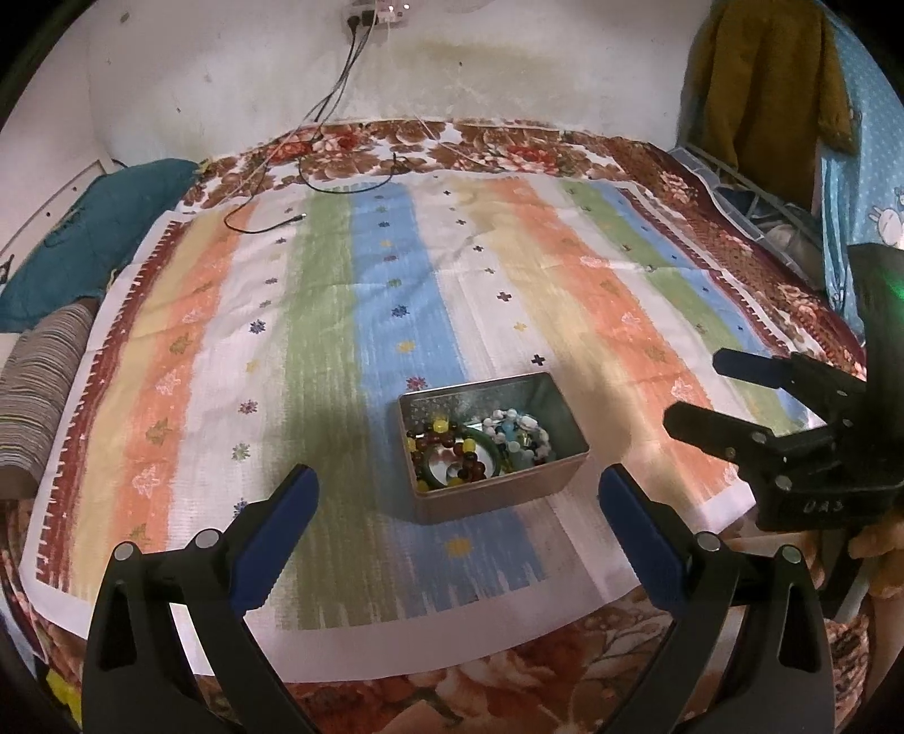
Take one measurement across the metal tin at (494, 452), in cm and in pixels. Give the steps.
Physical size ≈ 10.9 cm
Opposite edges: (479, 382), (507, 506)
Size in pixels = sqrt((507 - 479)^2 + (506 - 382)^2) = 127 px
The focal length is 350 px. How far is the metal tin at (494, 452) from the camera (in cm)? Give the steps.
Depth = focal length * physical size / size in pixels = 350 * 10.9 / 127 = 30.0 cm
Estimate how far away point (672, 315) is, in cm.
48.7
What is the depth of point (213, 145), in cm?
68.6
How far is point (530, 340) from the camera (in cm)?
41.6
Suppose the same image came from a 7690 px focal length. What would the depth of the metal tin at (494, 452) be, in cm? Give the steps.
Depth = focal length * physical size / size in pixels = 7690 * 10.9 / 127 = 660.0 cm
